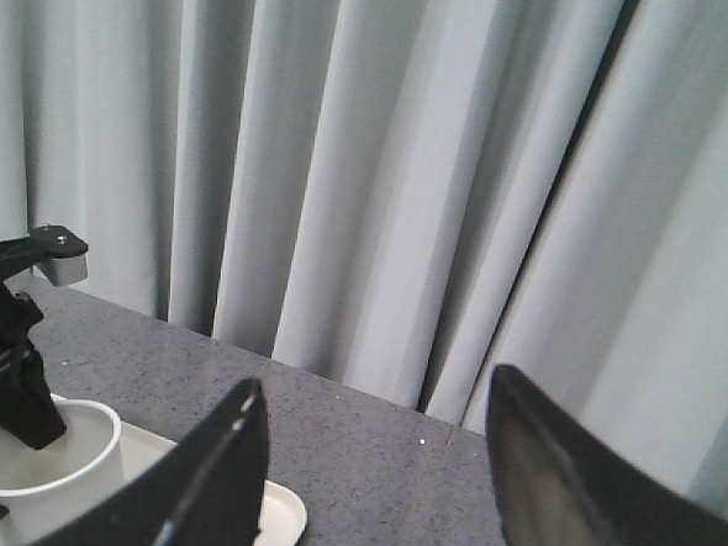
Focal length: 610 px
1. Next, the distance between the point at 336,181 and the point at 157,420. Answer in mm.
300 mm
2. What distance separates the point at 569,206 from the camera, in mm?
582 mm
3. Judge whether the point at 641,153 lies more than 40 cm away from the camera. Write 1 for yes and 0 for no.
1
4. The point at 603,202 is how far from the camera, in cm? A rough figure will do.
58 cm
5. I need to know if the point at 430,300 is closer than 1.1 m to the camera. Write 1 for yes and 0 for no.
1
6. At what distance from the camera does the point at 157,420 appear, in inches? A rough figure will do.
24 in
